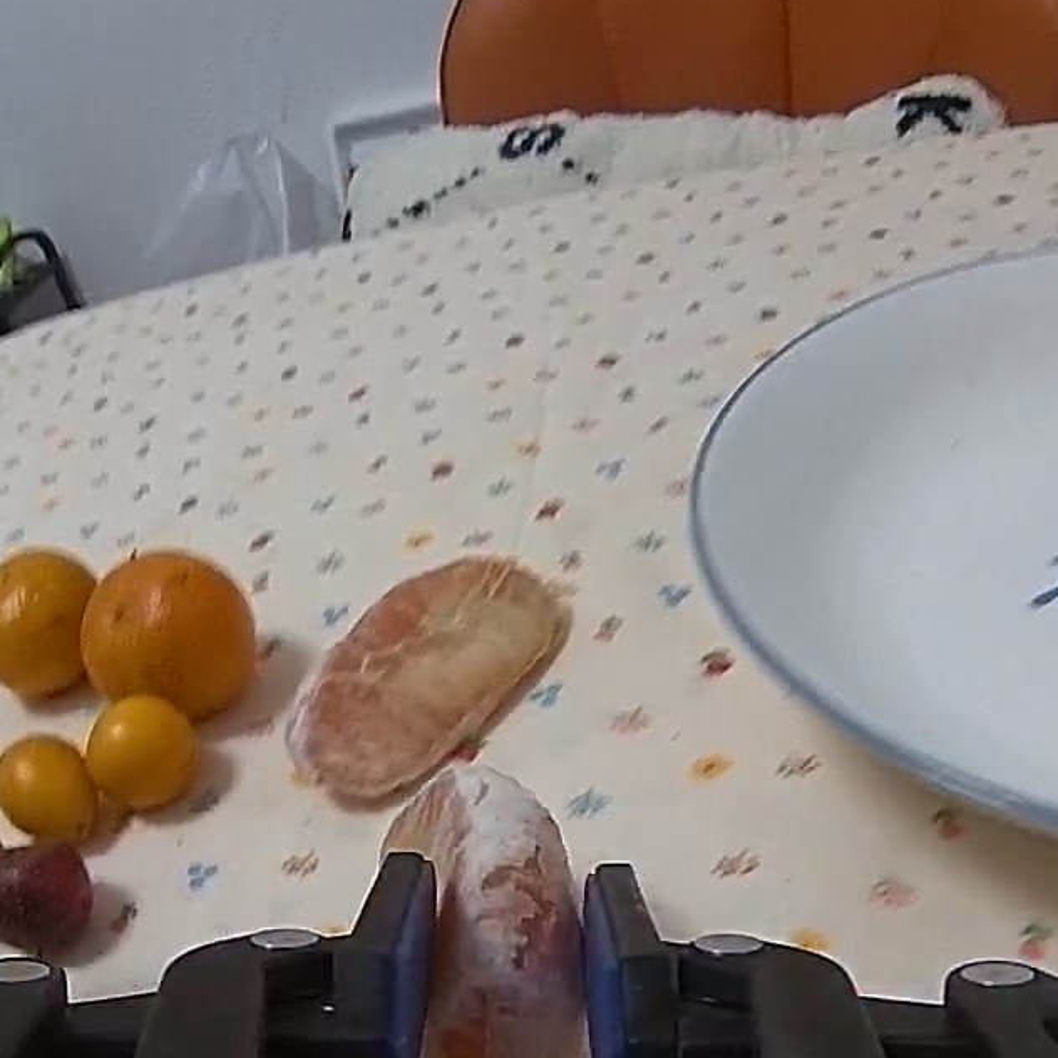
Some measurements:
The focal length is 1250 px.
### In the real world, how wide is the peeled pomelo segment at column 449, row 640? Answer in centimetres. Roughly is fine. Number only.
4

